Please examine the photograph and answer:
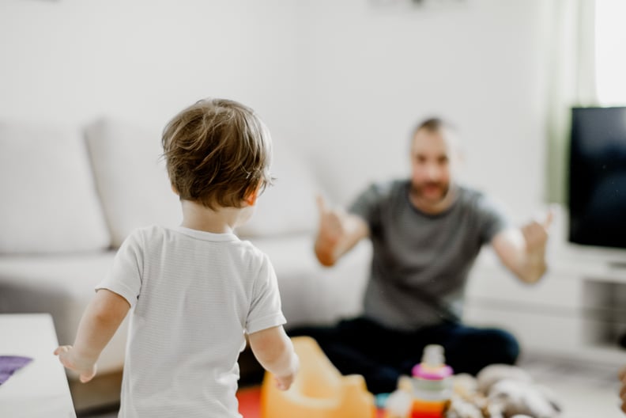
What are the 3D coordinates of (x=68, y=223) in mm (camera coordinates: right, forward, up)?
(-491, 1429, -29)

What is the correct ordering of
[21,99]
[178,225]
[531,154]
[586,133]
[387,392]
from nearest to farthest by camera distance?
[178,225]
[21,99]
[387,392]
[586,133]
[531,154]

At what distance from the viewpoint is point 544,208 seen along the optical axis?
2404mm

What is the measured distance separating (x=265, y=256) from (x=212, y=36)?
2.90ft

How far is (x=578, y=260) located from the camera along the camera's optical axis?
2191 mm

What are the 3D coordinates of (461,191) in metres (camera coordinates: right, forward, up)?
(0.39, 1.87, 0.05)

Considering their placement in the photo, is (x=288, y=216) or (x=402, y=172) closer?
(x=288, y=216)

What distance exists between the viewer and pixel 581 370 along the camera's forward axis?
2.15 metres

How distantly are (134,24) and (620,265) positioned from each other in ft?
5.12

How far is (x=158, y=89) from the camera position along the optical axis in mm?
1366

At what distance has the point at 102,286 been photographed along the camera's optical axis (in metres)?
0.69

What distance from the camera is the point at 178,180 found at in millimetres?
743

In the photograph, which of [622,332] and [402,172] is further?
[402,172]

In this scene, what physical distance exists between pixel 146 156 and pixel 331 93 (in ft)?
4.30

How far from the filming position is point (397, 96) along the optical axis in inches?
104

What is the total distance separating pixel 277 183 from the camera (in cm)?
218

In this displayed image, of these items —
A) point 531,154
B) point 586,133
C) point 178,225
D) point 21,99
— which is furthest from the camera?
point 531,154

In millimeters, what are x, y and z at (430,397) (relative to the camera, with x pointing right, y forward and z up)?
(230, 1394, -369)

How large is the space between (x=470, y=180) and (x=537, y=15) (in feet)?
1.97

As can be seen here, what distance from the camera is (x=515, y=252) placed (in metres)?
1.73

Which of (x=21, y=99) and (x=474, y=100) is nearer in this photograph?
(x=21, y=99)

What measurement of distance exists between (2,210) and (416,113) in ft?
5.53

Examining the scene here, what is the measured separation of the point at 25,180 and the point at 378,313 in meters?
0.91
